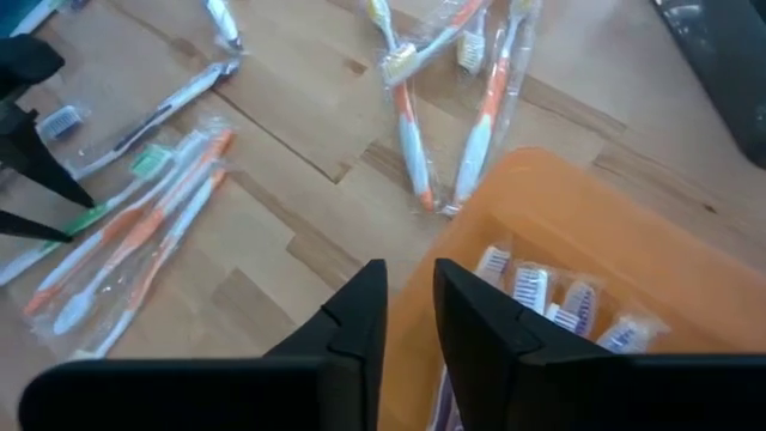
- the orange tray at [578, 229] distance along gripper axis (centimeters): 12.1
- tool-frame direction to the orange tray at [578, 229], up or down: down
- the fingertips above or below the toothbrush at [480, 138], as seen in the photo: below
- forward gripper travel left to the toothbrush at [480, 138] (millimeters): 162
